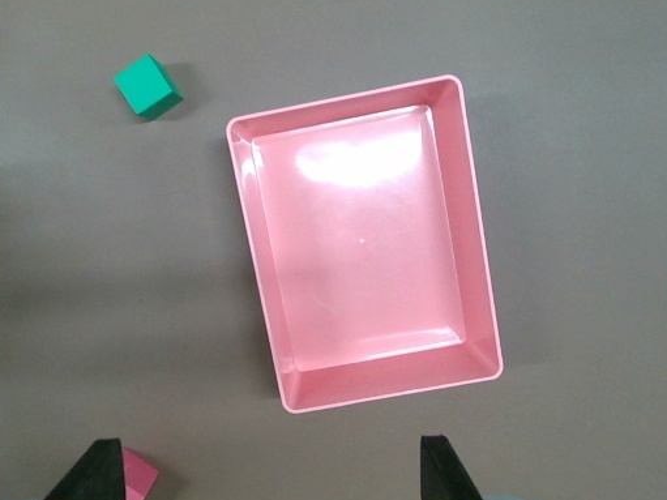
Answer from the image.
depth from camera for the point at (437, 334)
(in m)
0.644
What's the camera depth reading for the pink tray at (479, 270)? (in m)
0.557
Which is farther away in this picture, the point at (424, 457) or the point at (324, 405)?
point at (324, 405)
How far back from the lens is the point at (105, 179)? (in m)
0.612
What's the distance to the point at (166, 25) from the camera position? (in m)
0.591
